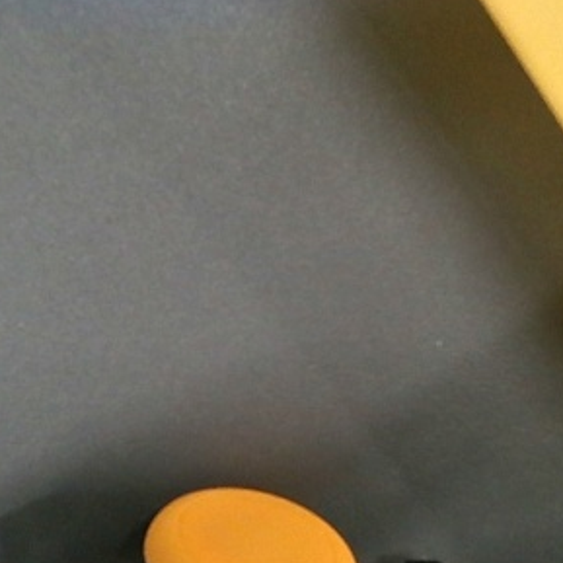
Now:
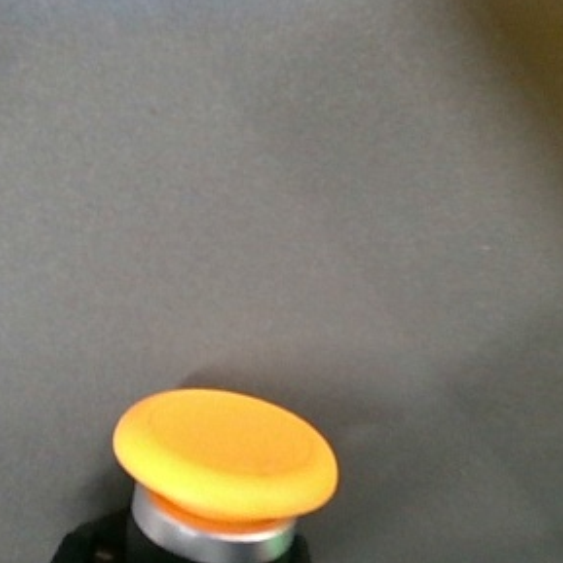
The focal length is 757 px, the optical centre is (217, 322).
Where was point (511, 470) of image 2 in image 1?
[470, 553]
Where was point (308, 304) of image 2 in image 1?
[266, 400]
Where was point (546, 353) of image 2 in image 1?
[500, 441]
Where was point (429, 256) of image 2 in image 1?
[382, 351]
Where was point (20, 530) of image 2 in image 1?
out of view
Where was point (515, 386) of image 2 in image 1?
[471, 473]
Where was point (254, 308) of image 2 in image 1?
[213, 405]
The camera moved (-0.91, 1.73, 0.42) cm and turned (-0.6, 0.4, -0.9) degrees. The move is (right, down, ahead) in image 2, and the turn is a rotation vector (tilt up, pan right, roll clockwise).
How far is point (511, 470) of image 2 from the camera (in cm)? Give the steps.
Same point in image 1: (470, 553)
Lens distortion: small
With the camera's turn undone = (470, 553) rotated by (0.6, -0.4, 0.9) degrees = (460, 548)
Shift in y = 548 − 470 = 78 px
Pixels from centre = 548 − 322 = 226 px
Depth = (focal length × move down − pixels from centre × move ahead) ÷ shift = (757 × 1.73 − 226 × 0.42) ÷ 78 = (1309.61 − 94.92) ÷ 78 = 1214.69 ÷ 78 = 15.6 cm
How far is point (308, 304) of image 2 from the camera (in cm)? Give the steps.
Same point in image 1: (266, 400)
Lens distortion: small
With the camera's turn undone = (266, 400) rotated by (0.6, -0.4, 0.9) degrees = (259, 393)
Shift in y = 393 − 304 = 89 px
Pixels from centre = 393 − 322 = 71 px
Depth = (focal length × move down − pixels from centre × move ahead) ÷ shift = (757 × 1.73 − 71 × 0.42) ÷ 89 = (1309.61 − 29.82) ÷ 89 = 1279.79 ÷ 89 = 14.4 cm
